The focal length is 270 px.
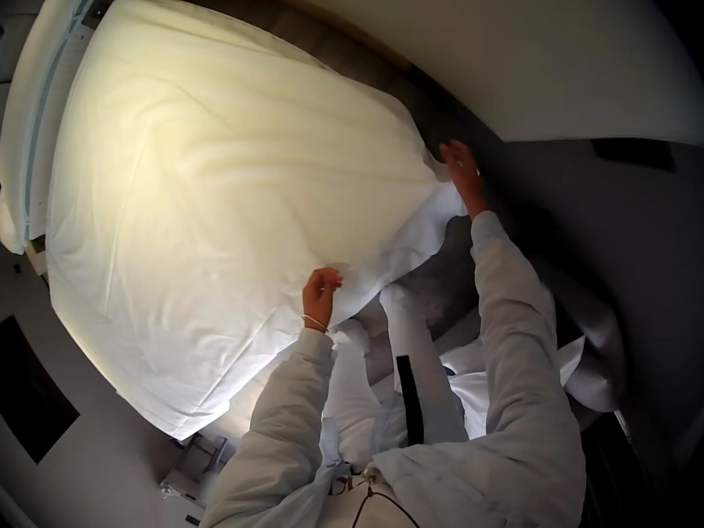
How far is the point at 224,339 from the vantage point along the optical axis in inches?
27.02

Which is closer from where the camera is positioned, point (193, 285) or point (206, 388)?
point (193, 285)

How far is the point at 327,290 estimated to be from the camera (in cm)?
49.9

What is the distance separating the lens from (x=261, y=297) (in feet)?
2.016

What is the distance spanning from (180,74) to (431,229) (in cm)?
82.5

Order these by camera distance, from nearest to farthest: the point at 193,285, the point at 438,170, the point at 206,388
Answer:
1. the point at 438,170
2. the point at 193,285
3. the point at 206,388

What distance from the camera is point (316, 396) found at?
1.326ft

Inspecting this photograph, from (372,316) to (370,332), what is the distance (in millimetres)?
133

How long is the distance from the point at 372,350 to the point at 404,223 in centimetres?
105.9

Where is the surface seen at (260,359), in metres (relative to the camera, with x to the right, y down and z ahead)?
(-0.256, 0.273, 0.701)

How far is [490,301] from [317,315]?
0.971 ft

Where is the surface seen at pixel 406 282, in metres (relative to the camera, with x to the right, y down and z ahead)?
(0.202, 0.069, 0.989)

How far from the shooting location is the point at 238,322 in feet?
2.158

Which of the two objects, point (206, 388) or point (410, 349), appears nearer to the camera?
point (410, 349)

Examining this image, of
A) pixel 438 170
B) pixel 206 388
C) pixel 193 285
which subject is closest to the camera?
pixel 438 170

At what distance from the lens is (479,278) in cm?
37.7

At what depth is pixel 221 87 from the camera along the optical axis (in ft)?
1.433

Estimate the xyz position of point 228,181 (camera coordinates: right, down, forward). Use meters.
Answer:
(-0.261, -0.176, 0.513)

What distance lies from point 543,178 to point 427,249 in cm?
59.9

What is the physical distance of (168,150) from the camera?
0.504 m

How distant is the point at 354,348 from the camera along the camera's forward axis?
0.900m

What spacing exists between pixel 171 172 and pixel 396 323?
732 mm
